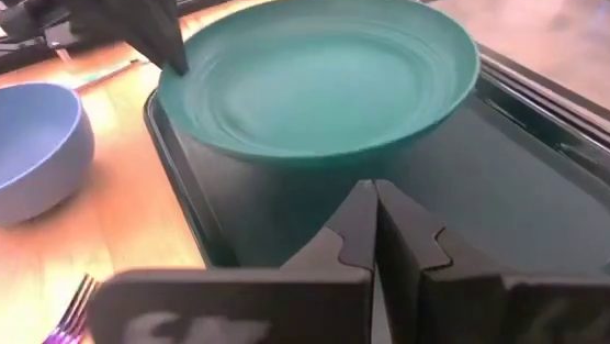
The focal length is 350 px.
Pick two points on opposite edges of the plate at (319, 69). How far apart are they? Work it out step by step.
True size: about 24.4 cm
Edge pixels: (160, 103), (476, 50)
Size in pixels = sqrt((476 - 160)^2 + (103 - 50)^2) = 320 px
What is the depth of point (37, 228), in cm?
31.8
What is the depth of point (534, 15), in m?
2.38
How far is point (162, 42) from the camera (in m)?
0.28
